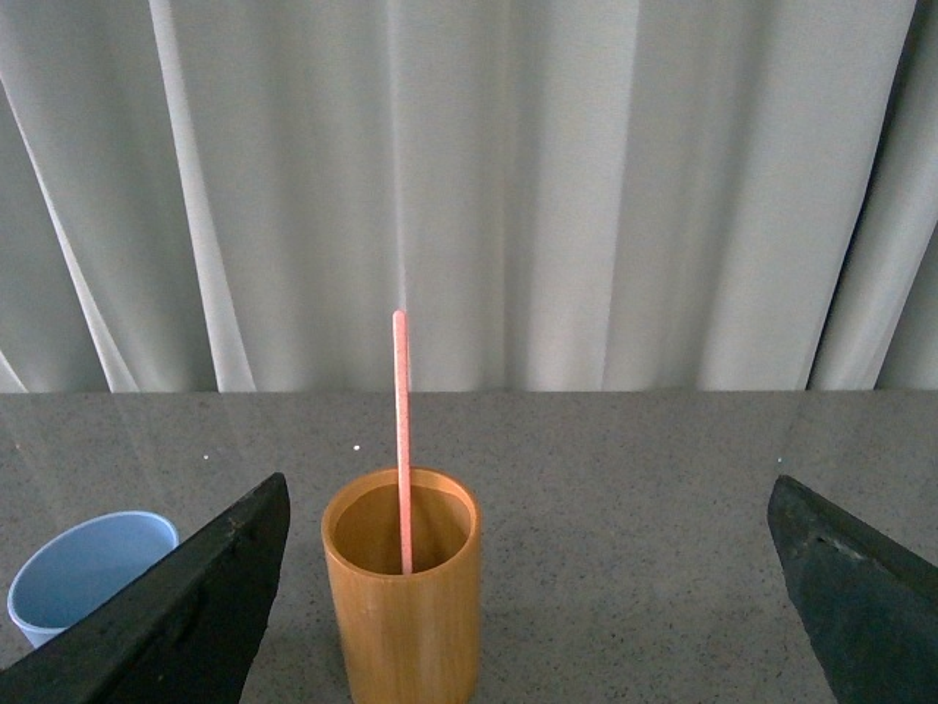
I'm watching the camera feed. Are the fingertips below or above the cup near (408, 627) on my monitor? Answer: above
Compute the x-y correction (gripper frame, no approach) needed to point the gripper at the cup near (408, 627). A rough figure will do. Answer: left by 0.04 metres, down by 0.18 metres
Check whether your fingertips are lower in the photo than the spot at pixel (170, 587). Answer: no
